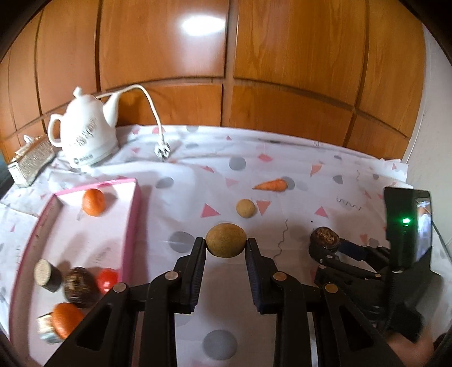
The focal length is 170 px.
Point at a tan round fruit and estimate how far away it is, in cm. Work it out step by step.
Pixel: (225, 240)
Edge pixels: (206, 236), (244, 244)
Apparent size = sqrt((244 - 206)^2 + (244 - 236)^2) = 39 px
True size: about 2.7 cm
Depth = focal length * true size / apparent size = 170 * 2.7 / 39 = 11.8 cm
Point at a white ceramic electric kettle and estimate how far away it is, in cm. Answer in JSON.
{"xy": [88, 139], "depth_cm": 27.2}
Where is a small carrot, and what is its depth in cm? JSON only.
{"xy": [278, 185], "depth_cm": 28.1}
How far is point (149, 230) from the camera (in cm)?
19.8
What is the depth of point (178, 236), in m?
0.20
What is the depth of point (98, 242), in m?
0.17
